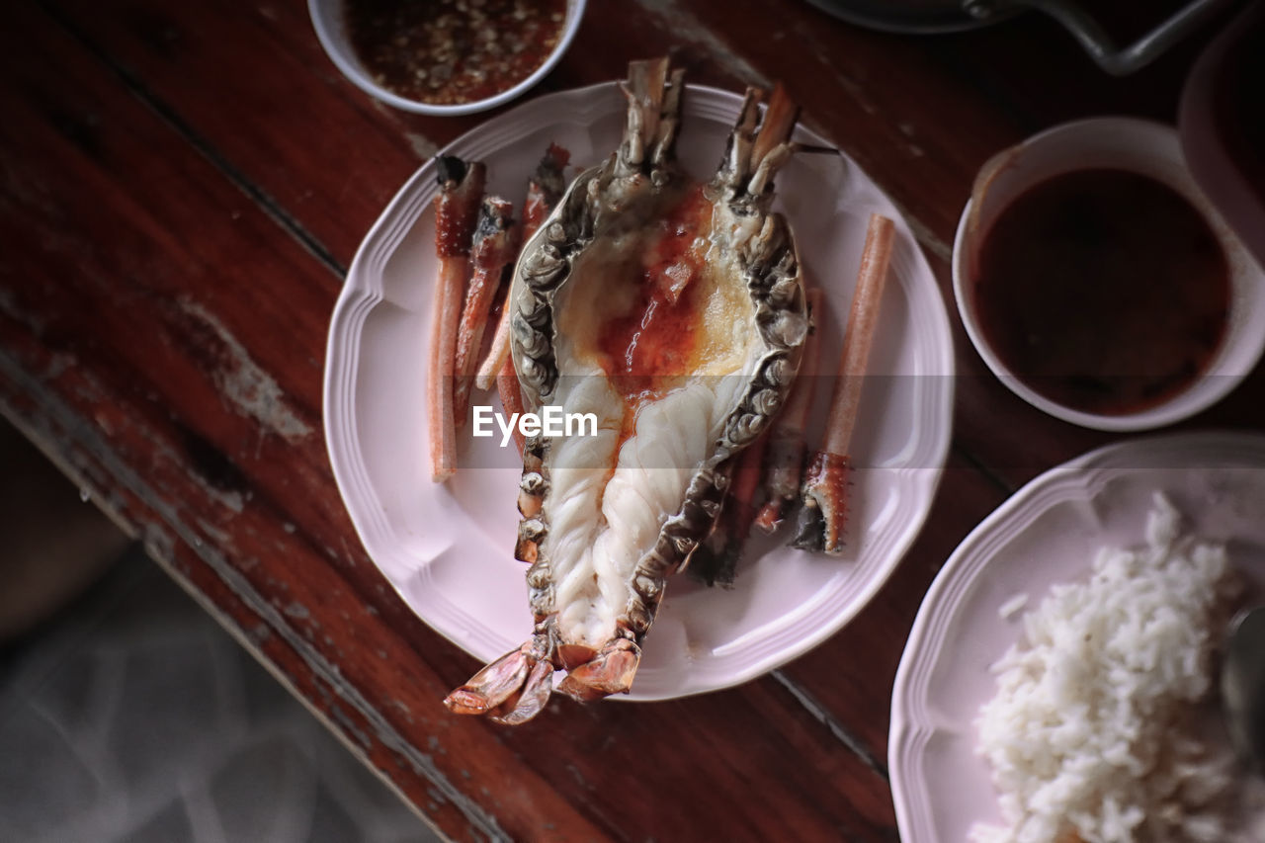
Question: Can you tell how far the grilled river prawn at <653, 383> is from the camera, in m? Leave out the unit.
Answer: 0.421

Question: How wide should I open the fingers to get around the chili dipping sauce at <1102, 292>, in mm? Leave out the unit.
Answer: 89

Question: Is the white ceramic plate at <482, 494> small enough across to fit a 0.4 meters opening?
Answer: Yes.

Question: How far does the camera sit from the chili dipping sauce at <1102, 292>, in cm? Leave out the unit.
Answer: 42.2

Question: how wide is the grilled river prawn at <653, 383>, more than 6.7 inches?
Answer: No.

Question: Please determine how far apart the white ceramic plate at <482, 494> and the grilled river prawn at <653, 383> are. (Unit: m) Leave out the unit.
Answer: 0.078

